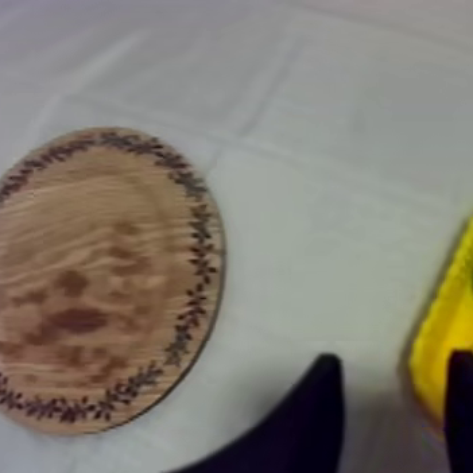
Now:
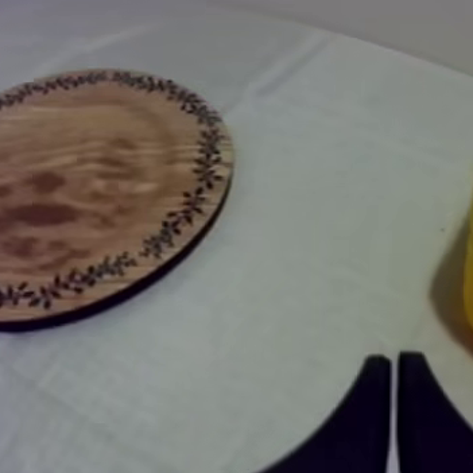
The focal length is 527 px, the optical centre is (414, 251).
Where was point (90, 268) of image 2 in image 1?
[131, 379]
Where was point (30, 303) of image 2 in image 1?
[95, 416]
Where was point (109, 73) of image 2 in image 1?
[97, 135]
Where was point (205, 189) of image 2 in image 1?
[204, 285]
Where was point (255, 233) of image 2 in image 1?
[251, 321]
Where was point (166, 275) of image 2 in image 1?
[186, 376]
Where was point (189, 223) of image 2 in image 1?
[196, 326]
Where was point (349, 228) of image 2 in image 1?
[330, 304]
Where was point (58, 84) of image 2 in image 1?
[53, 156]
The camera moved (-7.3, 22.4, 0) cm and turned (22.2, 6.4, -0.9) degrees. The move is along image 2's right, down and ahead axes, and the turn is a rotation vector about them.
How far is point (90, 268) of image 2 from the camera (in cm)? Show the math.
Match in image 1: (131, 379)
Lens distortion: too large to triangulate
Depth by eye ~ 28.9 cm
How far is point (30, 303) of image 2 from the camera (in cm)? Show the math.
Match in image 1: (95, 416)
Lens distortion: too large to triangulate
Depth by eye ~ 25.5 cm
